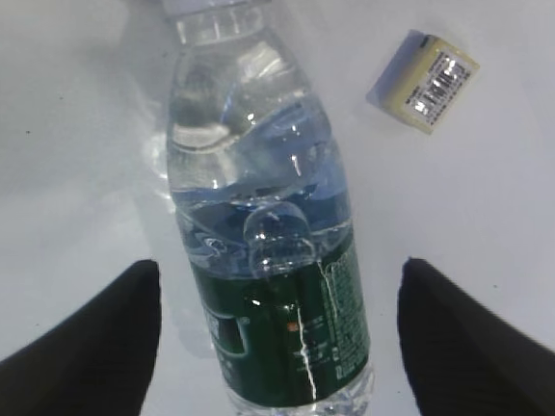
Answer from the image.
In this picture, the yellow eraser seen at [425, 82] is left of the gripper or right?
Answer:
right
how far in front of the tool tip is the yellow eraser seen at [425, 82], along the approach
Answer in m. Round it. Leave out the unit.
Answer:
0.08
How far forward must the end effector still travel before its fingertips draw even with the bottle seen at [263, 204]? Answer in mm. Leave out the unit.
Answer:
26
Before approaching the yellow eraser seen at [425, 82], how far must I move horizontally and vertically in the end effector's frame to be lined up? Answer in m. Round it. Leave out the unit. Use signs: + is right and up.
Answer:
[0.05, 0.04]
